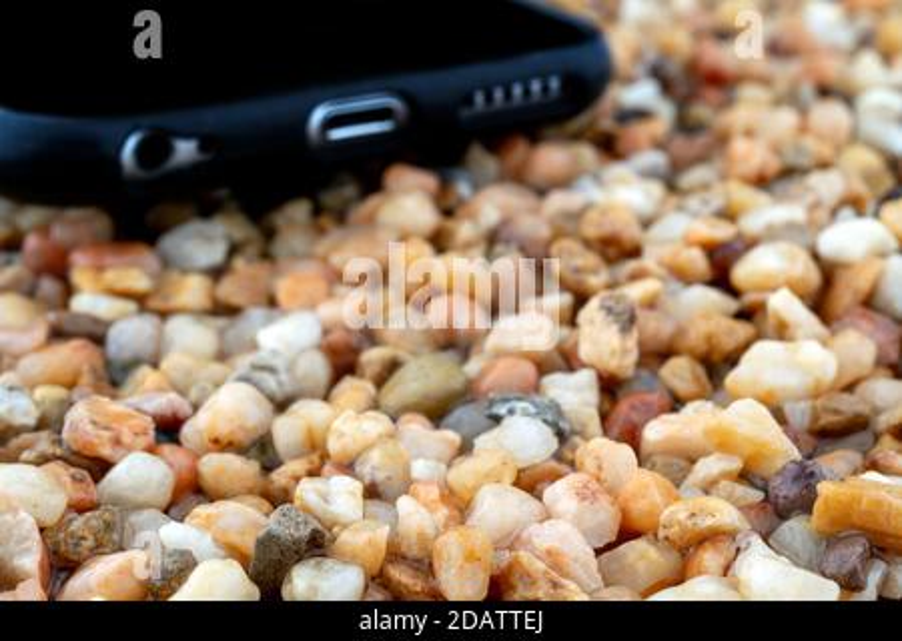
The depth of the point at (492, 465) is 17 centimetres.
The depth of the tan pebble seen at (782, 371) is 18 centimetres.
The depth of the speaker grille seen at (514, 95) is 22 centimetres.
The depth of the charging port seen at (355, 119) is 21 centimetres.
